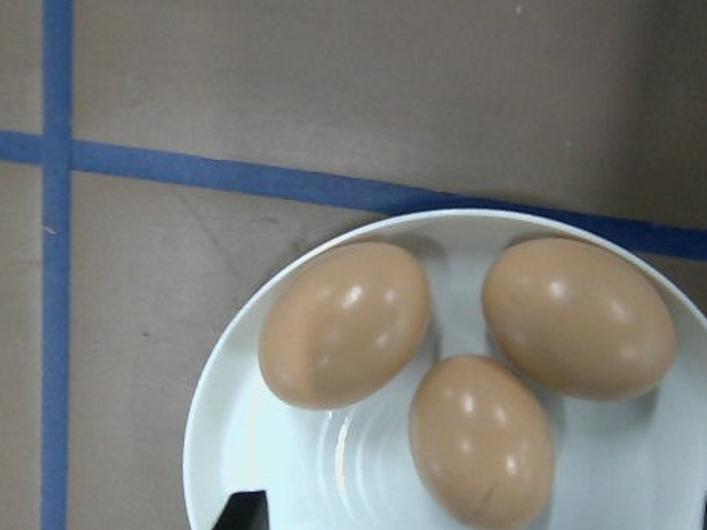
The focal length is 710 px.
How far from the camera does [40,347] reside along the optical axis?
0.839 feet

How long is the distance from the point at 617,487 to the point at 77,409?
0.189 m

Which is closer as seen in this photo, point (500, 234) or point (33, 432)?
point (500, 234)

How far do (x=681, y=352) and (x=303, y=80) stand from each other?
5.62 inches

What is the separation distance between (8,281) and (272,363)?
0.354ft

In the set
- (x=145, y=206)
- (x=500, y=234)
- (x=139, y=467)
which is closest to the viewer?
(x=500, y=234)

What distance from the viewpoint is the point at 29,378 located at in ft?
0.851

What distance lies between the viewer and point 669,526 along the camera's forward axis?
0.228 metres

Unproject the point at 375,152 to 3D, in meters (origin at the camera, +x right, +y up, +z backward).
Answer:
(0.007, 0.035, -0.223)

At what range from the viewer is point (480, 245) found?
0.212 meters

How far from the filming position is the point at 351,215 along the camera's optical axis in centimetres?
22.8

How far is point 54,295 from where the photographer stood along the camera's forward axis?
251 mm

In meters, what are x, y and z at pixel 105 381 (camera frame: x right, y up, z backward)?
(-0.086, -0.041, -0.255)

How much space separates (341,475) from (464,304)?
0.074 m

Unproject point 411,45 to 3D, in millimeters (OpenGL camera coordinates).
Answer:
(17, 66, -214)

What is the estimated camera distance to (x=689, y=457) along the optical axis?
221mm

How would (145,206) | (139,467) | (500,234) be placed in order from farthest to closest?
1. (139,467)
2. (145,206)
3. (500,234)

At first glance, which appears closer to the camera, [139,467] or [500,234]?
[500,234]

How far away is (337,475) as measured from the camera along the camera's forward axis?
0.243 meters

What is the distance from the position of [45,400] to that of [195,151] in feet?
0.349

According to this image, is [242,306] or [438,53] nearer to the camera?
[438,53]

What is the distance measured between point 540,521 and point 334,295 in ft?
0.367

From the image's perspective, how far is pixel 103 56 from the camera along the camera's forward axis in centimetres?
22.9
